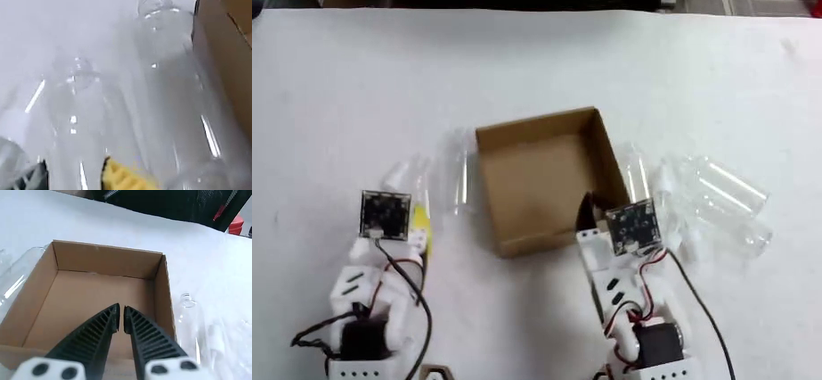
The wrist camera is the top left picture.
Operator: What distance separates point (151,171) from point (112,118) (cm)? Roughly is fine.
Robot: Around 4 cm, point to point.
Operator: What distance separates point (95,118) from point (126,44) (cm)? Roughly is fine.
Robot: Around 6 cm, point to point.
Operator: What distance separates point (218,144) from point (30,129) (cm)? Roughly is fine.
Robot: Around 10 cm, point to point.
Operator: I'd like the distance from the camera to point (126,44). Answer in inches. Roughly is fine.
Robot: Somewhere near 10 in.
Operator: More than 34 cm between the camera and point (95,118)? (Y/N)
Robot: N.
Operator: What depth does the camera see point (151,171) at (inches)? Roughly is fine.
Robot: About 8 in.
